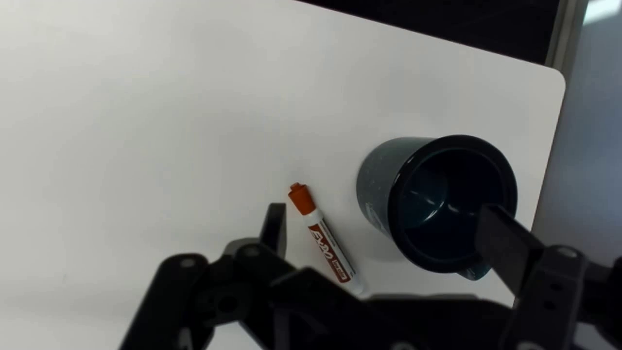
Prompt: What is the distance between the camera and the white tabletop at (535,80) in centimetres? Answer in JSON.
Response: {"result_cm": 35.8}

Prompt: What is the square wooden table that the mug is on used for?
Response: The table is white, not bare wood.

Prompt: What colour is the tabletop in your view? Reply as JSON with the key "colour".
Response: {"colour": "white"}

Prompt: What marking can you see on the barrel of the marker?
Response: It has a label with the brand name EXPO in white letters.

